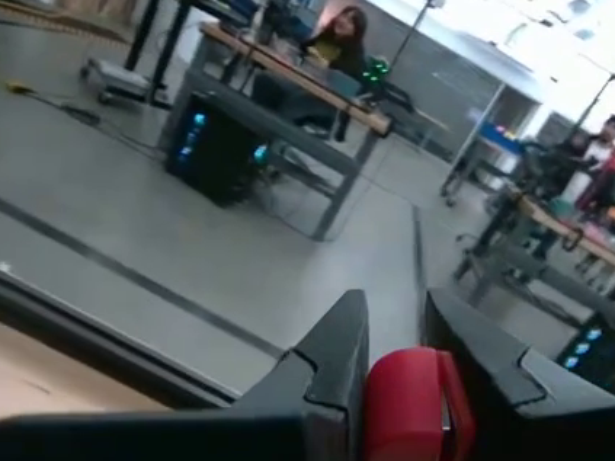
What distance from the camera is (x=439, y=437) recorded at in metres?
0.074

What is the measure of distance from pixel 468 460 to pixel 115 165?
9.142ft

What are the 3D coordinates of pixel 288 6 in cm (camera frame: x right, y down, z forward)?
(-10.8, -135.2, 285.4)

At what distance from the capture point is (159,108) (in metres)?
3.472

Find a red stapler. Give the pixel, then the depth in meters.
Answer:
[415,397], 0.079 meters

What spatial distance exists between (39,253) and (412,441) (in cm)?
193.6

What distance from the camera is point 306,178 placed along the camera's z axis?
125.78 inches

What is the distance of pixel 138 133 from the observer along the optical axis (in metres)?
3.168

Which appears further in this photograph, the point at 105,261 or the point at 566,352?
the point at 566,352

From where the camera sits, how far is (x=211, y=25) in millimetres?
2839

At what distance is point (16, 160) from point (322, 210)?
67.91 inches

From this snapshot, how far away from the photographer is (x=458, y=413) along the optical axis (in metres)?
0.075

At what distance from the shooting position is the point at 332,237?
320.8 centimetres

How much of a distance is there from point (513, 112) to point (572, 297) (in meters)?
1.583

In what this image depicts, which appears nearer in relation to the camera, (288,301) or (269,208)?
(288,301)

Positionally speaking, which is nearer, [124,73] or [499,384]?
[499,384]

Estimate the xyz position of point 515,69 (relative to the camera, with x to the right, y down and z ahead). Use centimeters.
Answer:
(167.8, -130.3, 362.5)

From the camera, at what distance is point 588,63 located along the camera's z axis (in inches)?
137.69
